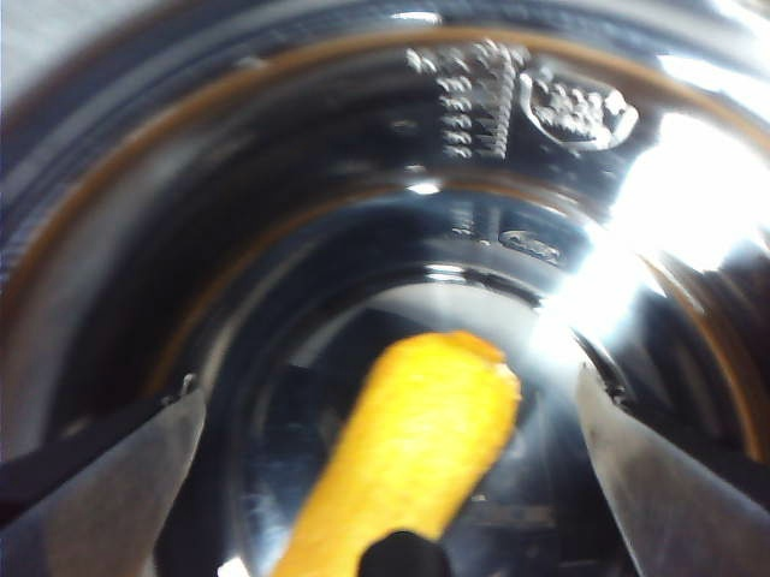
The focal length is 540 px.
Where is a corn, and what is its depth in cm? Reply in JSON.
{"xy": [410, 457], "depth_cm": 13.6}
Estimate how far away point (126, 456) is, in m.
0.097
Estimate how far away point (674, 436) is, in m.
0.102
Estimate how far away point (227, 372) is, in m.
0.188
